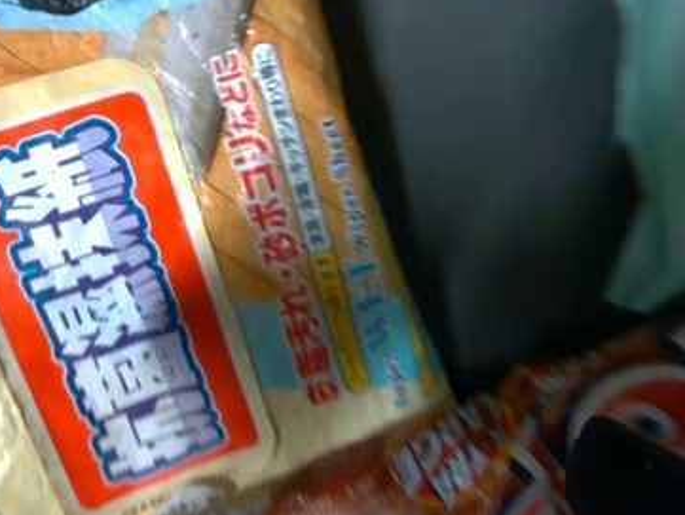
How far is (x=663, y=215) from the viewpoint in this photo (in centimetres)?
13.7

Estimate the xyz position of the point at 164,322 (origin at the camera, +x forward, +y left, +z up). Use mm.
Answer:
(128, 38, -14)

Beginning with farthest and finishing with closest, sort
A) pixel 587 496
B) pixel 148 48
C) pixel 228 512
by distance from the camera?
pixel 228 512 > pixel 148 48 > pixel 587 496

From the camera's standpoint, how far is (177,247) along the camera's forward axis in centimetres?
12.5

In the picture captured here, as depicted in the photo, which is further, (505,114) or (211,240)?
(505,114)

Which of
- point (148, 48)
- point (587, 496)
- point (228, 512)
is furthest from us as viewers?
point (228, 512)

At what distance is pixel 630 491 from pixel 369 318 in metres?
0.066

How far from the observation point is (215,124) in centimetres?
12.2

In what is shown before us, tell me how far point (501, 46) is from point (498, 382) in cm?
8.0

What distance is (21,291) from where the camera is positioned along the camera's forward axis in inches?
4.70

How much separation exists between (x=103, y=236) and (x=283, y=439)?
61 mm

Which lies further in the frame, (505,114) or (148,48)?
(505,114)

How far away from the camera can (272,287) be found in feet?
0.434

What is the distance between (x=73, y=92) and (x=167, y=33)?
22 mm

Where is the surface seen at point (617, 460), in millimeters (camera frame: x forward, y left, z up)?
(88, -36, -27)

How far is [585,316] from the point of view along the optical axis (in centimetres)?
15.5

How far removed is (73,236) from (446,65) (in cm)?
9.4

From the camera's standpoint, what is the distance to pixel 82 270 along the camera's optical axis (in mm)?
121

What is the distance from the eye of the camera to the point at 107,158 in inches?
4.63

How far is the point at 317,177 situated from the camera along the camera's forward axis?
130 mm

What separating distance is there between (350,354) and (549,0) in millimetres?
94

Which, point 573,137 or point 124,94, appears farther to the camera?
point 573,137

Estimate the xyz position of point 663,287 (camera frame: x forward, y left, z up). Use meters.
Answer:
(0.143, -0.069, -0.006)
